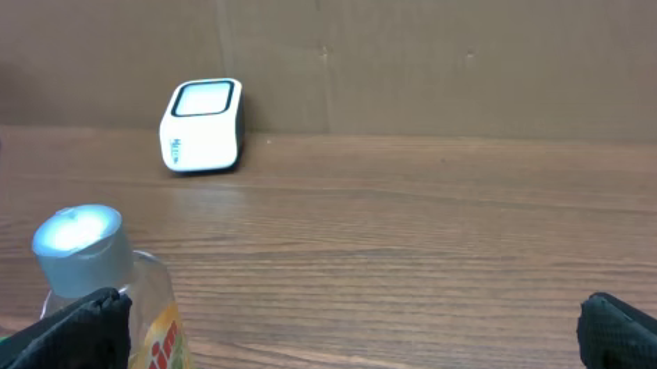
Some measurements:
Measured at the fingertips, my distance to the bottle is 13 cm.
